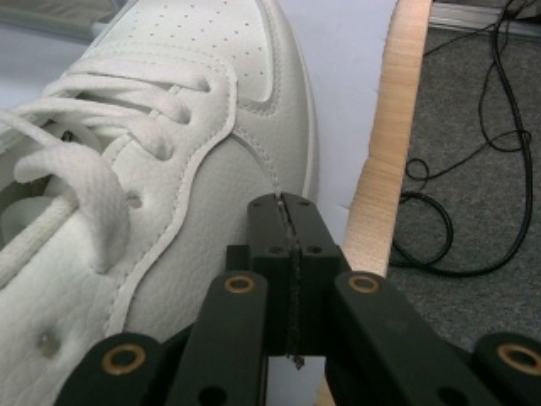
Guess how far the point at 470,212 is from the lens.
83.5 centimetres

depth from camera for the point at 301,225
9.1 centimetres

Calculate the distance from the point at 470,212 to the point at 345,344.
87.6 centimetres

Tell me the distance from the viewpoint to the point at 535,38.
100.8 centimetres

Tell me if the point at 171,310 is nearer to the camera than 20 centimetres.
yes

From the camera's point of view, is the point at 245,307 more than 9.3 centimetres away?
no

